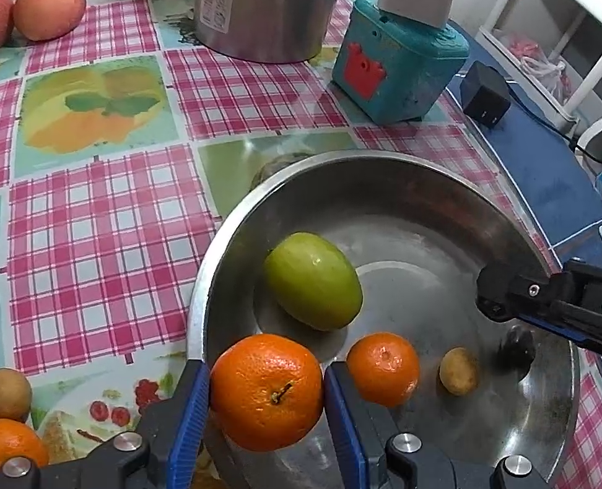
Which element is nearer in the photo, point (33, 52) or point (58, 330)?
point (58, 330)

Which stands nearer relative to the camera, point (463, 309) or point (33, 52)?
point (463, 309)

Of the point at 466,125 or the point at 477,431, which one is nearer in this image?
the point at 477,431

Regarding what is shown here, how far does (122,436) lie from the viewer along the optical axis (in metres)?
0.07

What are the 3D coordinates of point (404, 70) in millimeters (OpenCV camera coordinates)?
(76, -125, 246)

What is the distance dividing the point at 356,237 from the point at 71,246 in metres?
0.17

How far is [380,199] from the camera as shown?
238mm

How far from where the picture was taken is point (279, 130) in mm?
262

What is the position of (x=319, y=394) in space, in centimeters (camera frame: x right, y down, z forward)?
(0.6, 4.4, 10.7)

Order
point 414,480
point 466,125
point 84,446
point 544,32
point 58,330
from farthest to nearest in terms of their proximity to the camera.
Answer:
point 544,32
point 466,125
point 58,330
point 84,446
point 414,480

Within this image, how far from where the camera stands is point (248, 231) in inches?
7.19

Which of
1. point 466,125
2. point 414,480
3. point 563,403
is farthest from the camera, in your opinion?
point 466,125

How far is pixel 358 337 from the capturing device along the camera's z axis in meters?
0.20

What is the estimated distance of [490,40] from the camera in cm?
51.8

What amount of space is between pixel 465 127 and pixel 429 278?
0.19 meters

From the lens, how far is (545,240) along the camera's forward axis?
289 mm

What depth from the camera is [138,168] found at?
0.22 meters

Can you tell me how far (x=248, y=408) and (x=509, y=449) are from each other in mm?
185

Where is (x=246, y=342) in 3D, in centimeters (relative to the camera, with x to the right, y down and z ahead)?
(-1.6, 3.0, 11.3)

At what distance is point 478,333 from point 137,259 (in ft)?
0.69

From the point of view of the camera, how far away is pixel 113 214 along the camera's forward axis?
199 millimetres

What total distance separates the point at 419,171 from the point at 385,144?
6.1 centimetres

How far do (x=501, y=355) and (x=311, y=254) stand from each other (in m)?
0.15
